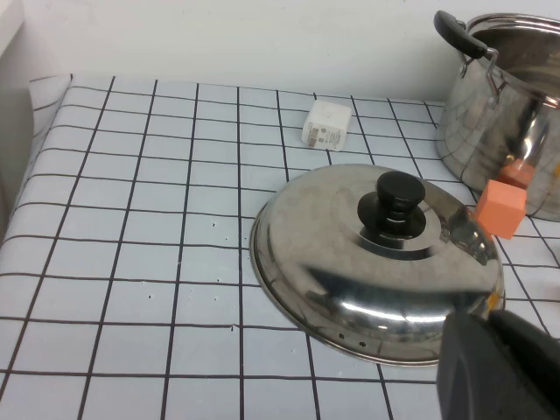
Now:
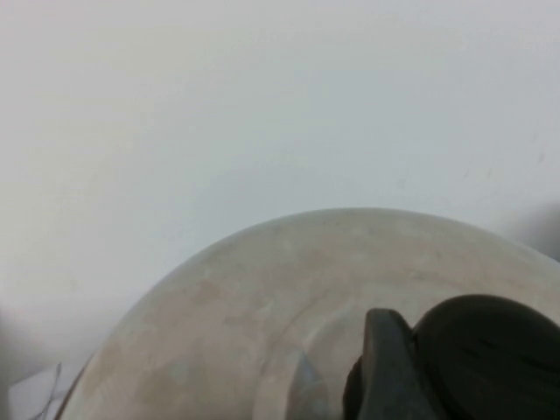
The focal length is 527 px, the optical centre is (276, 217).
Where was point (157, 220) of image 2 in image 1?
out of view
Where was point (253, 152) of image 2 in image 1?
out of view
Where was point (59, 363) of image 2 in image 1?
[68, 72]
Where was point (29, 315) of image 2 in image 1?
[55, 20]
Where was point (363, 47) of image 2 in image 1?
out of view
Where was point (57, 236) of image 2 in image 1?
out of view
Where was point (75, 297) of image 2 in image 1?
[94, 12]
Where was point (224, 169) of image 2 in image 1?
out of view
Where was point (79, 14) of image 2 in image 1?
out of view
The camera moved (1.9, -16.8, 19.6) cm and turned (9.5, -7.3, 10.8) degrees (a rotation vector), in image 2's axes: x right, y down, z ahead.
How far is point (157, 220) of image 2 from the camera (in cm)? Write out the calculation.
Same point in image 1: out of view, so can't triangulate
Estimated depth ≈ 42.4 cm
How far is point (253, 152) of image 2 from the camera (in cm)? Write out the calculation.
Same point in image 1: out of view, so can't triangulate
Estimated depth ≈ 39.6 cm
